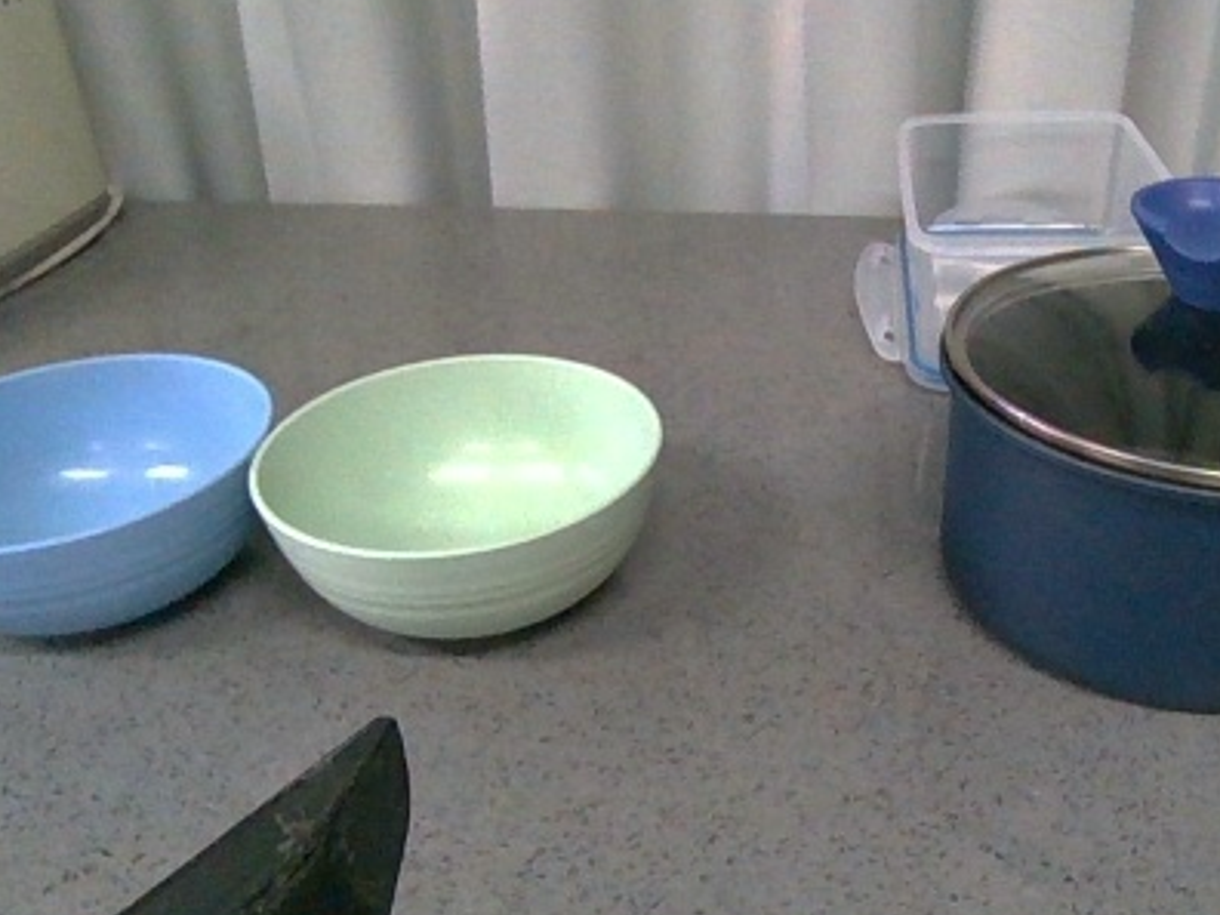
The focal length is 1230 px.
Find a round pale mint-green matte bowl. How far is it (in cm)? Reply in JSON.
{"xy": [460, 494], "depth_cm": 46.5}
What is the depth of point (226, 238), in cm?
74.0
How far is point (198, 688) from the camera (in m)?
0.388
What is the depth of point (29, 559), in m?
0.359
